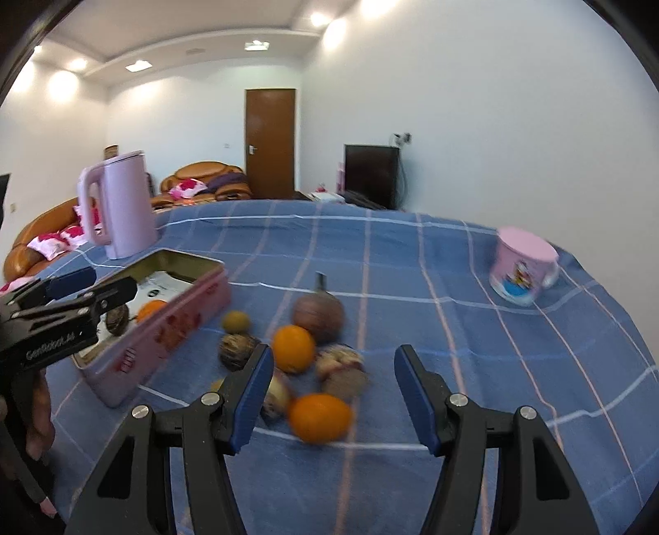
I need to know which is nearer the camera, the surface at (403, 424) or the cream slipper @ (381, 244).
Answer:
cream slipper not visible
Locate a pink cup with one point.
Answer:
(523, 265)
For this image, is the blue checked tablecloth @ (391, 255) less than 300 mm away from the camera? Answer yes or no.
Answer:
no
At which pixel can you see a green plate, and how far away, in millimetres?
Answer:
not visible
